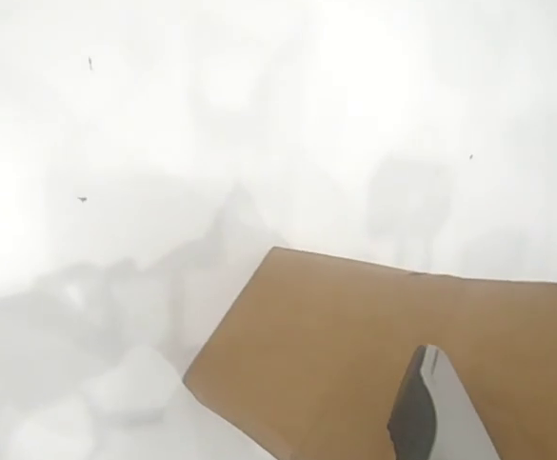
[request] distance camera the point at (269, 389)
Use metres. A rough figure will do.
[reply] approximately 0.17 metres
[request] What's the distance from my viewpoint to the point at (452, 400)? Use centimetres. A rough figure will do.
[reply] approximately 11 centimetres
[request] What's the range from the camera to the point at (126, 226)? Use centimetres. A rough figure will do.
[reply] approximately 18 centimetres
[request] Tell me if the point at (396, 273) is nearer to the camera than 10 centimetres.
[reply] no
